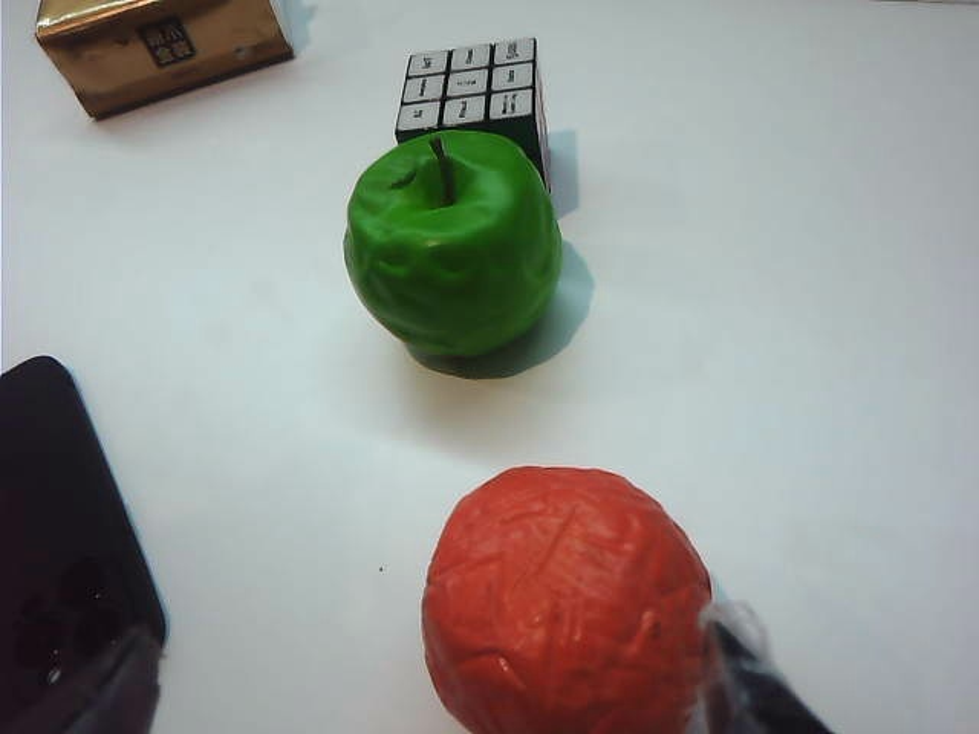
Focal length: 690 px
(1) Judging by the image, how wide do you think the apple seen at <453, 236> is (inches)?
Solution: 3.0 in
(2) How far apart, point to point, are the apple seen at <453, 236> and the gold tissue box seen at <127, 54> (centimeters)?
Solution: 31.9 cm
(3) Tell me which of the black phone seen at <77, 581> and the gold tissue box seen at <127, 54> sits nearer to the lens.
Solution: The black phone
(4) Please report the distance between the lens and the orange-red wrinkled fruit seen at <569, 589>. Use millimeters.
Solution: 148 mm
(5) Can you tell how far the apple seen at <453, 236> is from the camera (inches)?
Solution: 8.8 in
